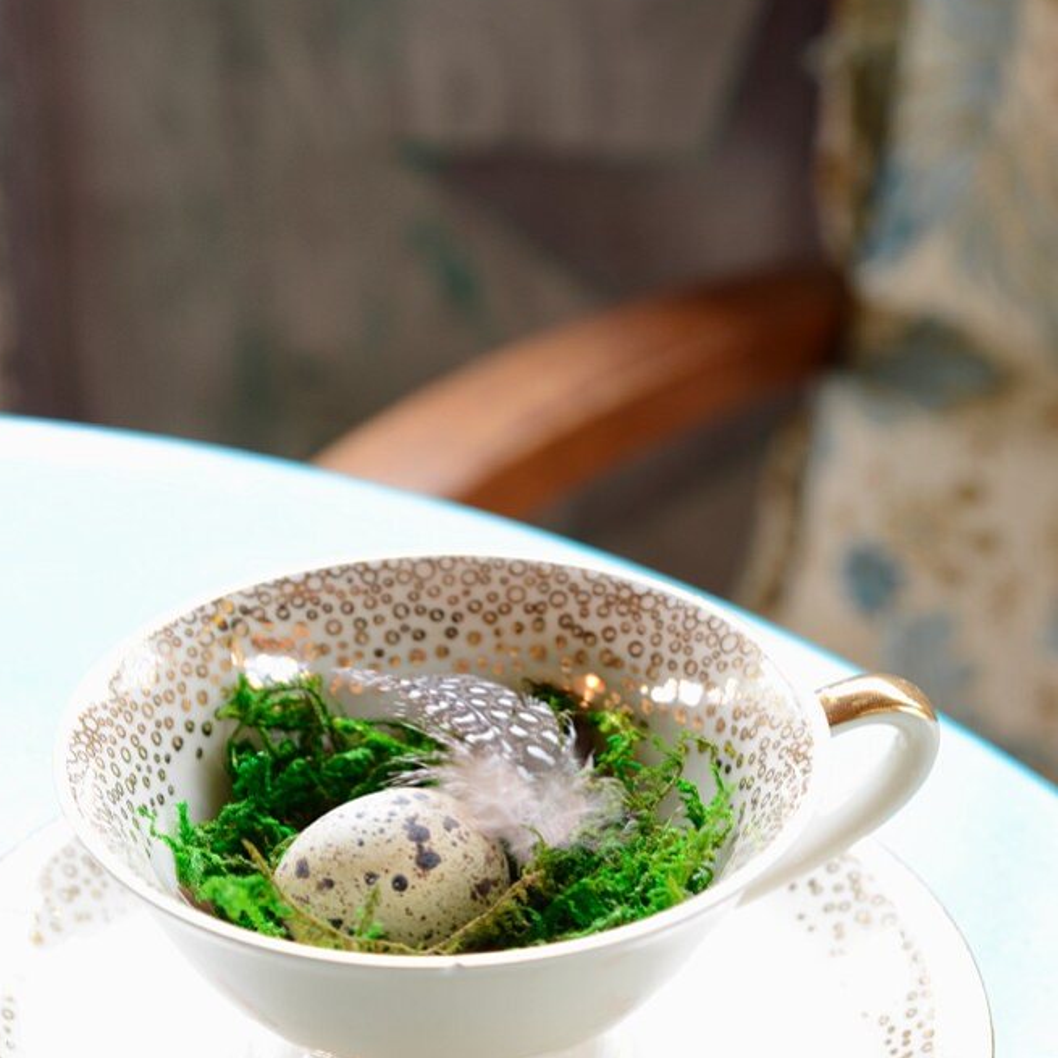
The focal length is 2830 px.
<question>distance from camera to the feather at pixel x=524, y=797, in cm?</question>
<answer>39</answer>
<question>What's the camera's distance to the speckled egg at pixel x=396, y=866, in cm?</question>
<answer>37</answer>
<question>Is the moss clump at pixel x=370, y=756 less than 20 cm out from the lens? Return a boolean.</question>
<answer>False</answer>
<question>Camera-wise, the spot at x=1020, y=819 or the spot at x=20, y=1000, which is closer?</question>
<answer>spot at x=20, y=1000</answer>
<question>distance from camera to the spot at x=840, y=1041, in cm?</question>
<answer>39</answer>
